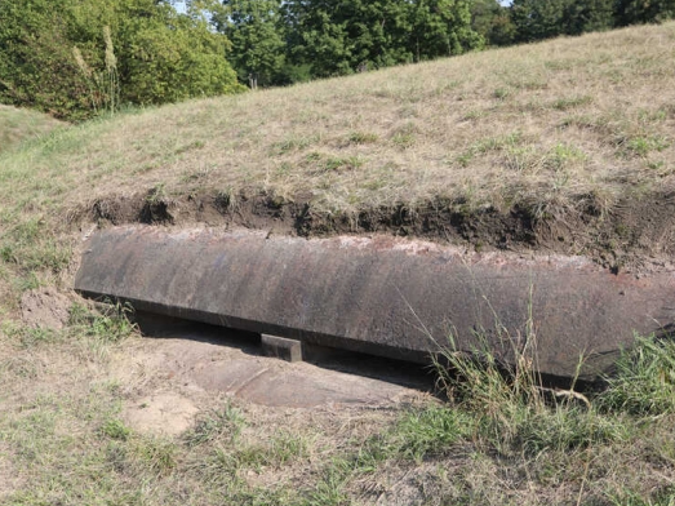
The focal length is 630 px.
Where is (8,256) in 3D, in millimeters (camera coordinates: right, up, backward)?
(-3081, -30, -5795)

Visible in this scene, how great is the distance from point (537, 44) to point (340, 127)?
6730 millimetres

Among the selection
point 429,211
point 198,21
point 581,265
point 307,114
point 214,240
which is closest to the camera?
point 581,265

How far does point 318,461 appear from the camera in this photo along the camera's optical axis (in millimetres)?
2972

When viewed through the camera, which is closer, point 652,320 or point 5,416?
point 652,320

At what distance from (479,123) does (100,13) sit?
13.3 meters

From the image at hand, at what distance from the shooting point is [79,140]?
29.5 feet

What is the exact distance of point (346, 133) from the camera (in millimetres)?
5978

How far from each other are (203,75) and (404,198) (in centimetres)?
1403

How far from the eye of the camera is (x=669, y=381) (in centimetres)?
269

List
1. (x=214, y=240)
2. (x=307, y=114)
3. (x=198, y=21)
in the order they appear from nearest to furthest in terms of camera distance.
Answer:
(x=214, y=240), (x=307, y=114), (x=198, y=21)

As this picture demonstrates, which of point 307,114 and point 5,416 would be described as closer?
point 5,416

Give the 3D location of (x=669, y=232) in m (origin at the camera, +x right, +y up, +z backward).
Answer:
(1.71, 0.10, -3.28)

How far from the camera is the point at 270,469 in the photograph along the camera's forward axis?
299 cm

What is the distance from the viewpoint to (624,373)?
9.15ft

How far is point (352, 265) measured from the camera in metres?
4.01

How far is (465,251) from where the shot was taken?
377 centimetres

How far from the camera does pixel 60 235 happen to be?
5.92 metres

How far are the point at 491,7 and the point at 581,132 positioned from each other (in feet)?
159

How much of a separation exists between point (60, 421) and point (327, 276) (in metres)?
1.80

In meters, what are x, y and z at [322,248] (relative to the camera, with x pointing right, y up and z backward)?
(-0.11, 0.03, -4.27)

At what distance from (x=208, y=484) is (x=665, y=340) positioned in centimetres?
217
